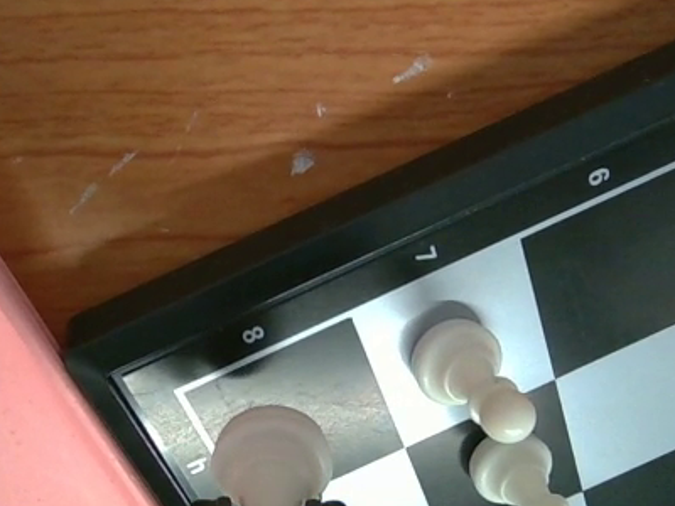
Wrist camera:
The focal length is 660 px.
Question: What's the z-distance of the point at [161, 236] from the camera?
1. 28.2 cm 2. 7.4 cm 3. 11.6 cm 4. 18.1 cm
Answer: 3

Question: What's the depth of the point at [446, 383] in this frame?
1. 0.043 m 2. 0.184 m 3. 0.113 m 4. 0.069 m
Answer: 3

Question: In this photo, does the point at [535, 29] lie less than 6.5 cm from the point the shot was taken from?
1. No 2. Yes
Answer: 1

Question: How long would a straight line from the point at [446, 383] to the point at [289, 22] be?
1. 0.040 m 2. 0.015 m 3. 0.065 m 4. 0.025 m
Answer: 3

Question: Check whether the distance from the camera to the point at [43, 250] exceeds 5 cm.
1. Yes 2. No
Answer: 1

